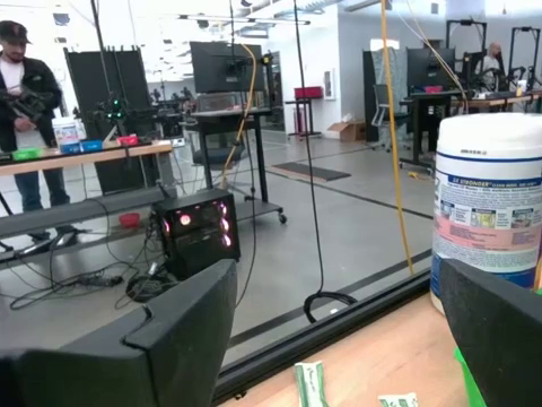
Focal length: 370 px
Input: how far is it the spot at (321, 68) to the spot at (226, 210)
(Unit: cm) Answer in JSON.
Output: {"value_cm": 373.0}
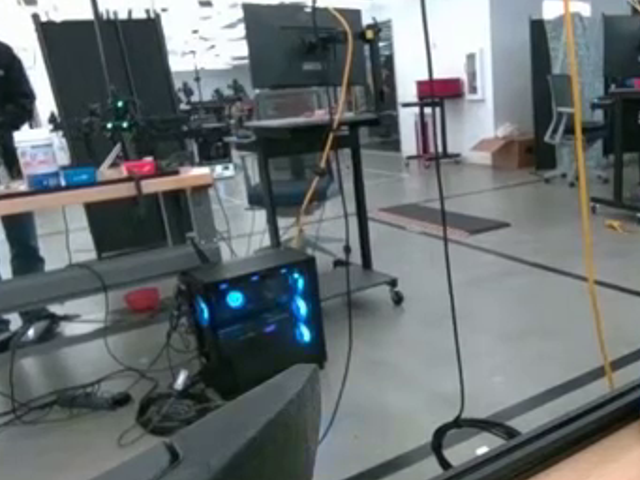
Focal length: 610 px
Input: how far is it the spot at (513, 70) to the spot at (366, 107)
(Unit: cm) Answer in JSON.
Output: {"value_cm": 311.4}
